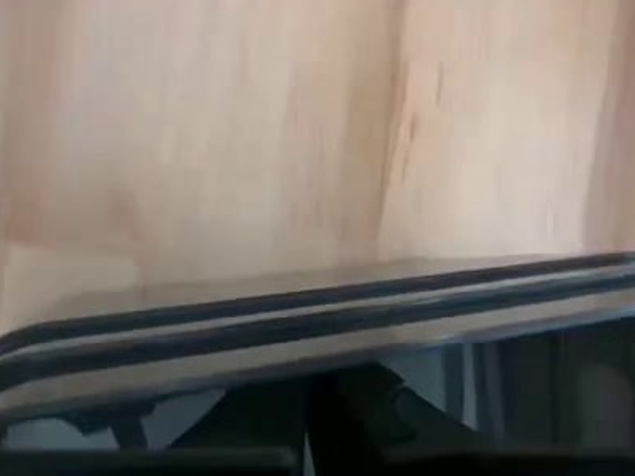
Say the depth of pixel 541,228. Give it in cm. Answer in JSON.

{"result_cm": 25.4}

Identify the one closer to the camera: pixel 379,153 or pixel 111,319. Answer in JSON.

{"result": "pixel 111,319"}

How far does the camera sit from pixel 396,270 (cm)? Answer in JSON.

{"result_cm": 21.9}

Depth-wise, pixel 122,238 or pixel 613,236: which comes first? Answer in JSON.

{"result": "pixel 122,238"}

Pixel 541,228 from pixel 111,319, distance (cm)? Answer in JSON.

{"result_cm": 19.5}

